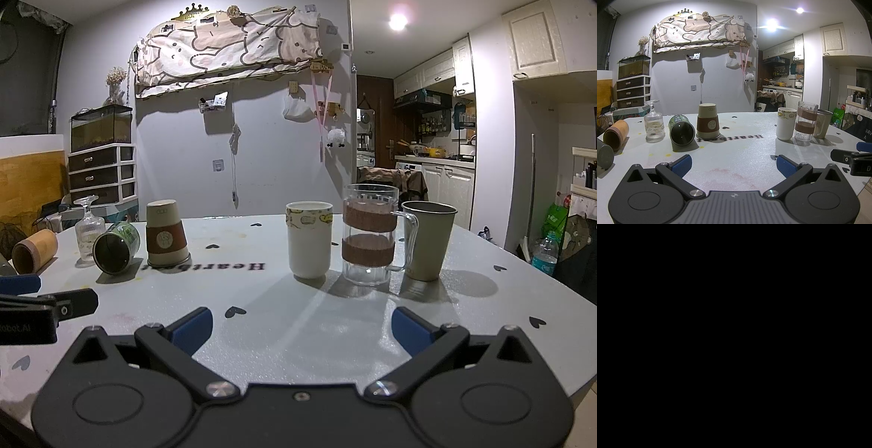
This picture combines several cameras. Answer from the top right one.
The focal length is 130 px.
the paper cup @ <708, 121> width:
7 centimeters
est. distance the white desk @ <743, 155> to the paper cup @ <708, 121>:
15 centimeters
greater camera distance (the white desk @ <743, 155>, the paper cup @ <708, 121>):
The paper cup
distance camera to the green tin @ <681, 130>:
33 centimeters
